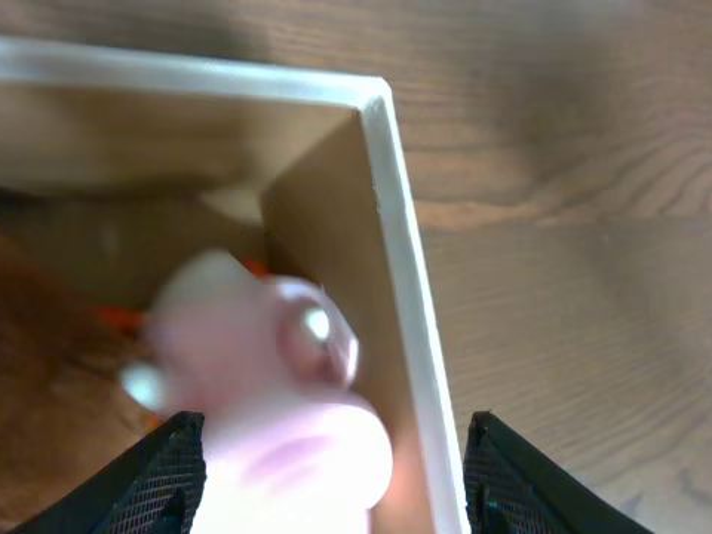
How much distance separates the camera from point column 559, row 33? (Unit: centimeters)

Approximately 36.1 cm.

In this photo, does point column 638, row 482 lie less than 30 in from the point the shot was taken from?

Yes.

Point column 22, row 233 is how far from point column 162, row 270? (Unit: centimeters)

Approximately 5.0 cm.

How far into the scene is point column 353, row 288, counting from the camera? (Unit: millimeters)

Approximately 156 mm.

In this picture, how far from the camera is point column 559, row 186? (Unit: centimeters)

Approximately 33.0 cm.

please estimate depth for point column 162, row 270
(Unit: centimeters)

Approximately 18.9 cm.

